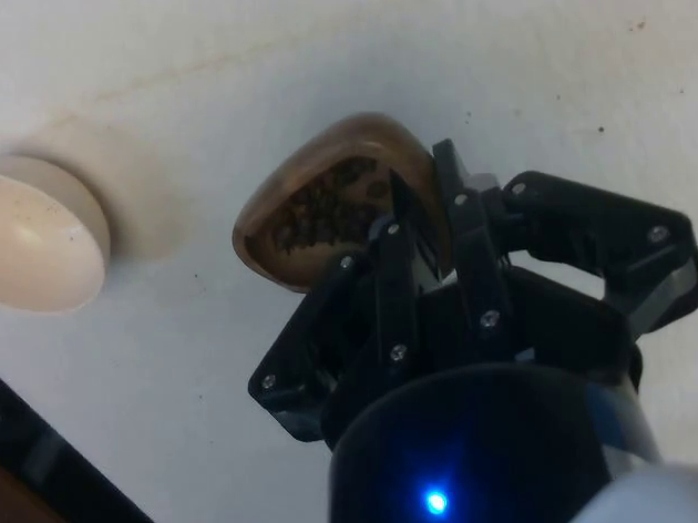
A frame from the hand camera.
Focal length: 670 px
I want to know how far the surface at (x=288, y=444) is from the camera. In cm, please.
63.4 centimetres

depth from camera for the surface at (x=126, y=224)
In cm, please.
49.1 centimetres

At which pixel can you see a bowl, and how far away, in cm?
(x=39, y=239), 50.1 centimetres

